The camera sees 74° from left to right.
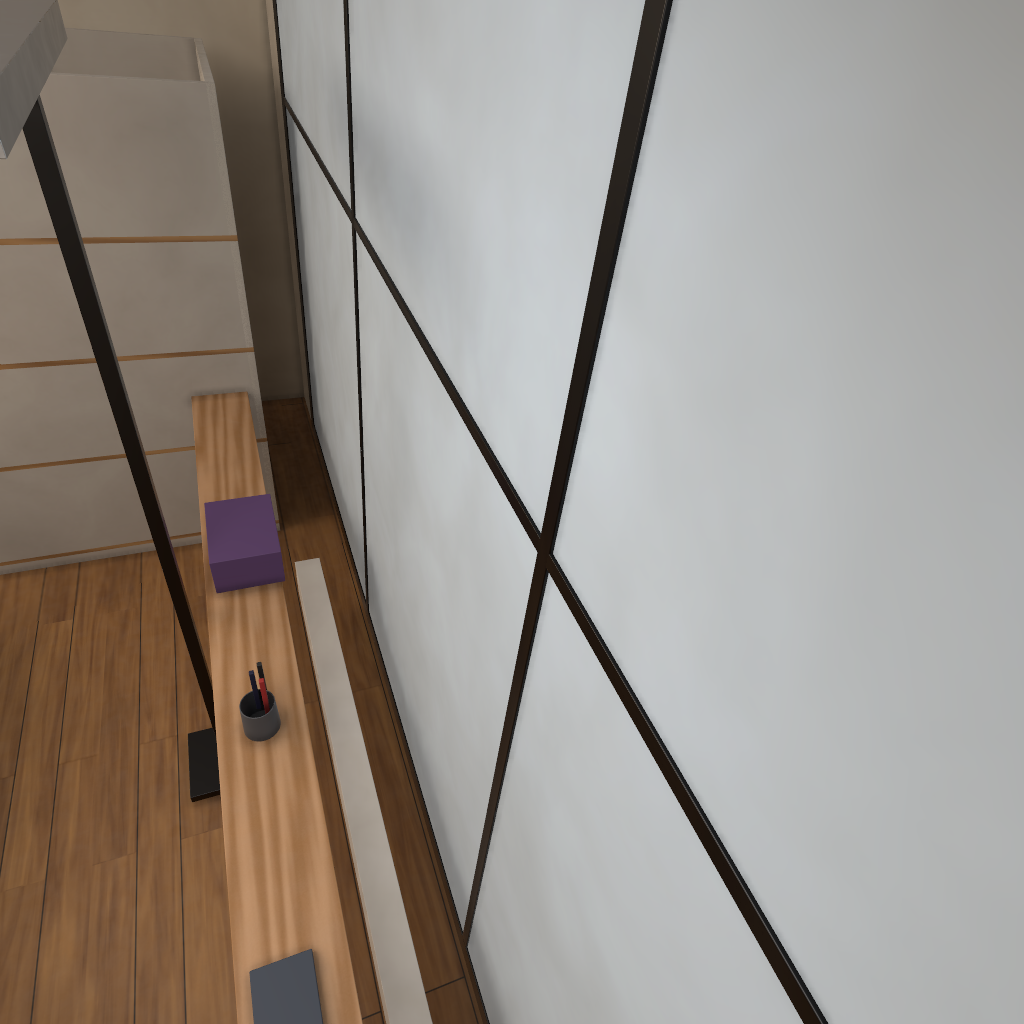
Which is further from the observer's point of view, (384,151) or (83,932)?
(83,932)

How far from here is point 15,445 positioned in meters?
2.68

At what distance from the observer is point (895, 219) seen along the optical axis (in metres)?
0.34

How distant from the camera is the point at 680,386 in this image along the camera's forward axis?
0.53 metres

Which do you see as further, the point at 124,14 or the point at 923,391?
the point at 124,14

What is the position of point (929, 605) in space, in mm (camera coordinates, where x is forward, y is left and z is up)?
(357, -220, -49)

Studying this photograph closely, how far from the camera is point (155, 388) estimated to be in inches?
107.57

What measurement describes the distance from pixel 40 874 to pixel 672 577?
8.270 feet

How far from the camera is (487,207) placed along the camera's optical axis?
32.99 inches

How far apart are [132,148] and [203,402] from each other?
3.075 feet

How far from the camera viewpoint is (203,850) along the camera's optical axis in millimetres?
2262

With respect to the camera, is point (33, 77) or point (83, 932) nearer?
point (33, 77)

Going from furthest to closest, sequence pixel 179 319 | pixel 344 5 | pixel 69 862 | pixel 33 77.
pixel 179 319 → pixel 69 862 → pixel 344 5 → pixel 33 77

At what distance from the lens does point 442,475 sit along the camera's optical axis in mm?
1239

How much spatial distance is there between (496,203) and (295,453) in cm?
334.7

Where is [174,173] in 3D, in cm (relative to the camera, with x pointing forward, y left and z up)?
(228.3, 113.8, 114.1)

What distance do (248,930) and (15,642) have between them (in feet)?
6.74

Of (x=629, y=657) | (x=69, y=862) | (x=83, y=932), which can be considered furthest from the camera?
(x=69, y=862)

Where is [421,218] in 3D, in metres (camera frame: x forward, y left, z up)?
(1.108, 0.148, 0.480)

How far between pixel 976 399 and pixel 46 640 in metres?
3.33

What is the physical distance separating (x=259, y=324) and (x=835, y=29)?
405.2 cm

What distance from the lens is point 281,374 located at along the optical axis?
4212 millimetres

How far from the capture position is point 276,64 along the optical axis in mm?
3033
